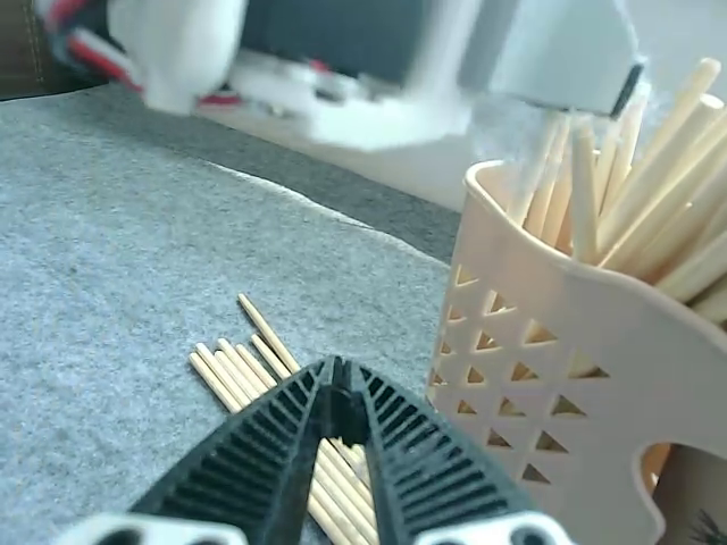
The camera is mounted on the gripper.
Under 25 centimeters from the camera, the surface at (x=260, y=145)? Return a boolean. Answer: false
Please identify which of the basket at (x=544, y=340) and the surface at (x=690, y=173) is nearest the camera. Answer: surface at (x=690, y=173)
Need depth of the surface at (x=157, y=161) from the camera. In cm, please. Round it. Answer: 50
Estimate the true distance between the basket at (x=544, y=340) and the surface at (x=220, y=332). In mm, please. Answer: 220
